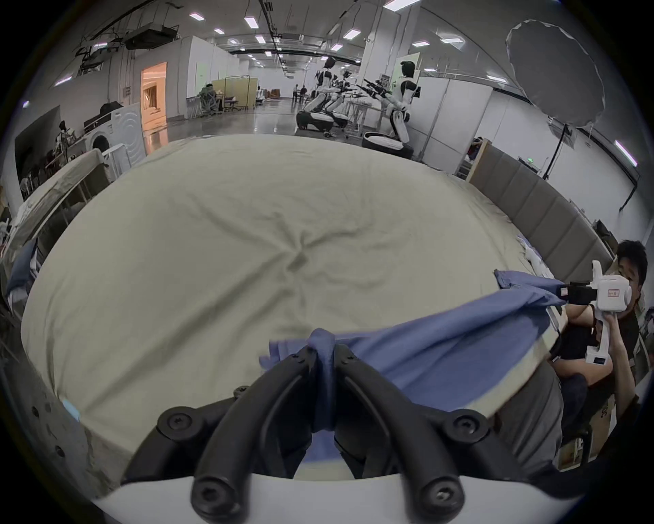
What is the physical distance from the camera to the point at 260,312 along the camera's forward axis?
0.216m

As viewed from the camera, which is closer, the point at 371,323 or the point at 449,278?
the point at 371,323

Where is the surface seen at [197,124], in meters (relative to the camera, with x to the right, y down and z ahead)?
(-3.529, -3.785, 3.575)

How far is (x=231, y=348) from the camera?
18.0 centimetres

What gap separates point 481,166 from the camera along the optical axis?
3.169 ft

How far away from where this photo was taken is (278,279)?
25.2 centimetres

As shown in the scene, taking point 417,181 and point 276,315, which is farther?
point 417,181

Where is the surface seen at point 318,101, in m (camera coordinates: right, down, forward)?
(-0.164, -3.058, 2.833)

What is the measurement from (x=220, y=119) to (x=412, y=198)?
6.137 meters

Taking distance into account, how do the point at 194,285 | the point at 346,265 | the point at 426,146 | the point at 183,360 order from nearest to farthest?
the point at 183,360 < the point at 194,285 < the point at 346,265 < the point at 426,146

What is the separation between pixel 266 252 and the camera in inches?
11.06

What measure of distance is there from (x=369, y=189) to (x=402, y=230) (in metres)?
0.187

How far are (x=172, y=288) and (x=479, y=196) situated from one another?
139.5 centimetres

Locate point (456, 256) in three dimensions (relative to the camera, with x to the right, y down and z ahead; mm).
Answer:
(299, -15, 385)

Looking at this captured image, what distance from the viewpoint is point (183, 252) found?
0.825ft

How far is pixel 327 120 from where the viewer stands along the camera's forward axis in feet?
9.979

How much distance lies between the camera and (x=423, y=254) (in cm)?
35.9

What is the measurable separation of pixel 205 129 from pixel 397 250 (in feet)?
16.471

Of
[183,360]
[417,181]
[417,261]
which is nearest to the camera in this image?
[183,360]

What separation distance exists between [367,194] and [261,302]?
15.75 inches

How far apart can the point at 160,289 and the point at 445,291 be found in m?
0.450

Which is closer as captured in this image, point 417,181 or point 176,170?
point 176,170

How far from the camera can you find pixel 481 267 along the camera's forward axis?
382 mm
